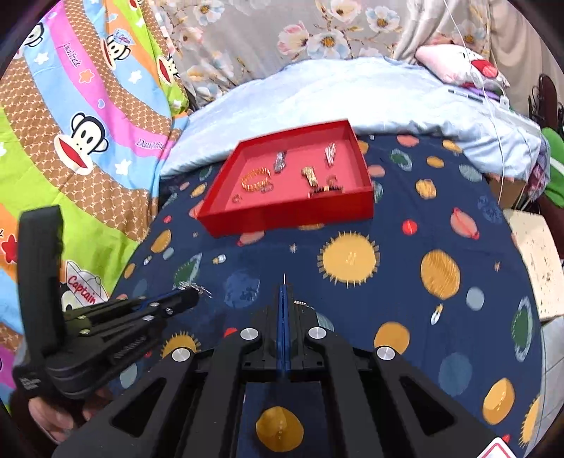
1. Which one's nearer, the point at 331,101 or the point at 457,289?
point at 457,289
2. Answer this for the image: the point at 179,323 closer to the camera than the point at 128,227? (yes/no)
yes
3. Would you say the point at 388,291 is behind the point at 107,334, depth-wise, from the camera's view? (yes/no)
yes
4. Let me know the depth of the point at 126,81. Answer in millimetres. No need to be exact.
548
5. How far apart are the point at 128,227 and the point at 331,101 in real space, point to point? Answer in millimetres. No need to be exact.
644
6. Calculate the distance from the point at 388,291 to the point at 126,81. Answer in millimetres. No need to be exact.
1090
